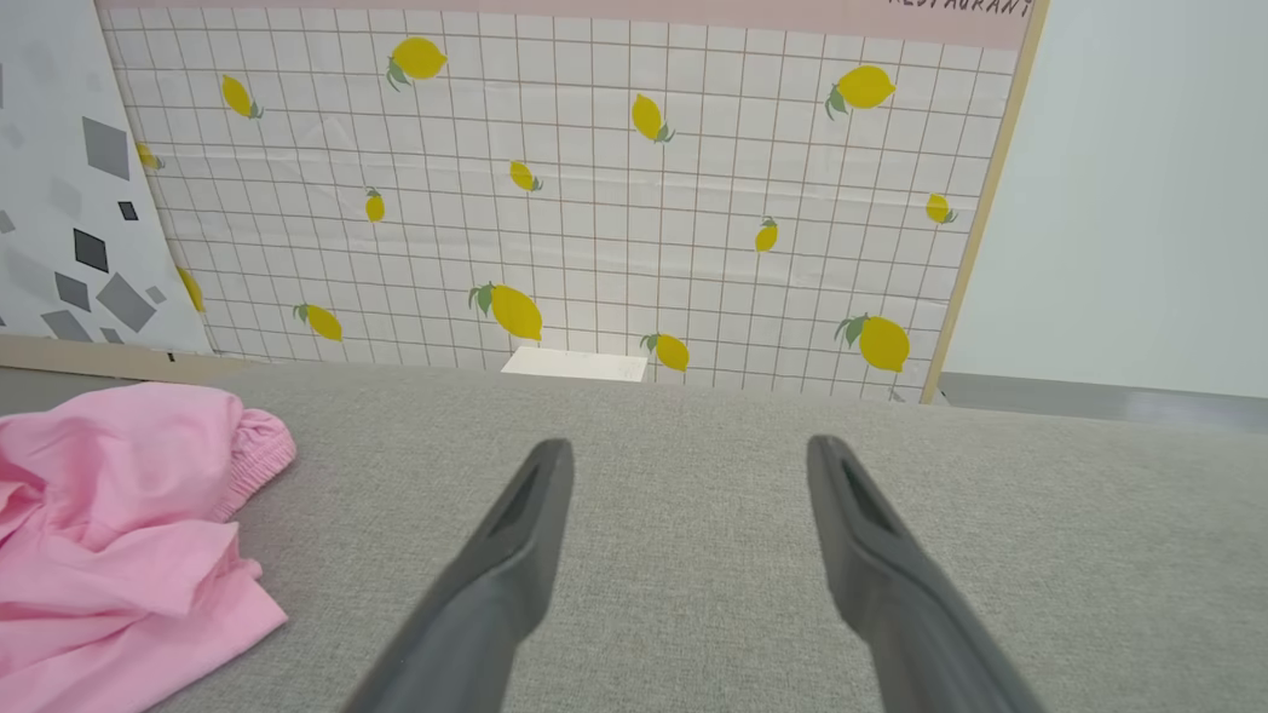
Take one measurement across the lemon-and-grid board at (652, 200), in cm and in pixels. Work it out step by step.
True size ≈ 124.7 cm
Endpoints: (157, 200), (979, 200)
Size in pixels = 979 - 157 = 822 px
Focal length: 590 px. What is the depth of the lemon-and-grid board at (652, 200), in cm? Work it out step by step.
Depth = focal length · true size / size in pixels = 590 · 124.7 / 822 = 89.5 cm
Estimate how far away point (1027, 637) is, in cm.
25.0
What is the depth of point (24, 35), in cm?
78.6
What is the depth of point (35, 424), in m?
0.210
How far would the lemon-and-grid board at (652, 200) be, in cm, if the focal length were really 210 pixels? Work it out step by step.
Depth = focal length · true size / size in pixels = 210 · 124.7 / 822 = 31.9 cm
